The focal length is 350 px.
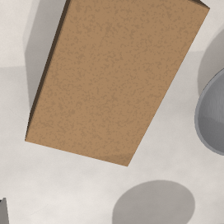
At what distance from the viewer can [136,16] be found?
0.714ft

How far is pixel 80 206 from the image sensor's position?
13.84 inches

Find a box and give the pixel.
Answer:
[112, 64]

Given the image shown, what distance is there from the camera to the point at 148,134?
315mm

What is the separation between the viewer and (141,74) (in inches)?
9.37

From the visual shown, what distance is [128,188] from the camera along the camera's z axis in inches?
13.61

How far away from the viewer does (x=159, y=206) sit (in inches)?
14.29

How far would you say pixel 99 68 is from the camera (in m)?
0.233

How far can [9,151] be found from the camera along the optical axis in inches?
12.18
